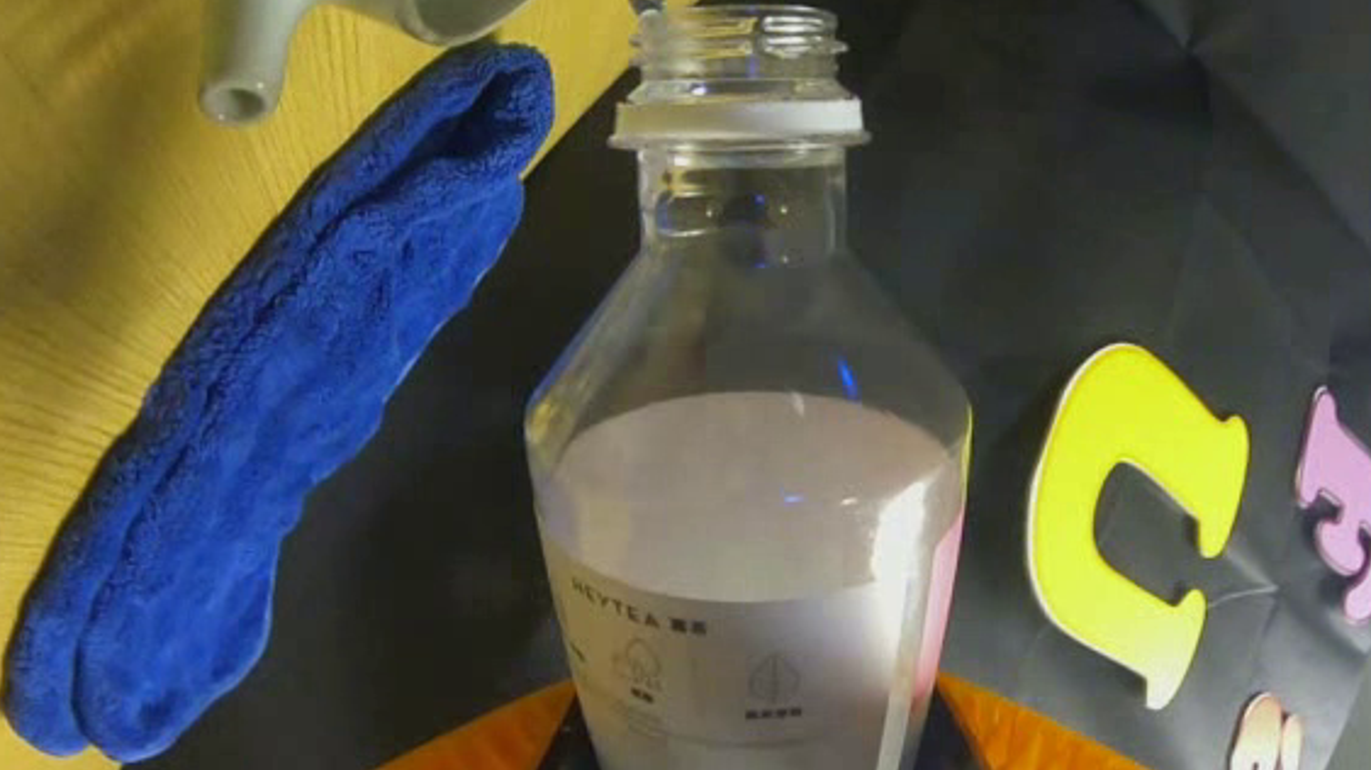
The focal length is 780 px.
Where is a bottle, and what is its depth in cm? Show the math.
Location: (751, 415)
Edges: (532, 471), (965, 471)
Size in the image = 965 − 532 = 433 px
Physical size ≈ 5.1 cm
Depth = focal length × physical size / size in the image = 780 × 5.1 / 433 = 9.2 cm
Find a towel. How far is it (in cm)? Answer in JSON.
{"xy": [144, 615], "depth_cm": 21.1}
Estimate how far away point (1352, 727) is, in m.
0.913
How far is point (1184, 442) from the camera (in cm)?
72.1
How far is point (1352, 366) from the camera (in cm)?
98.0
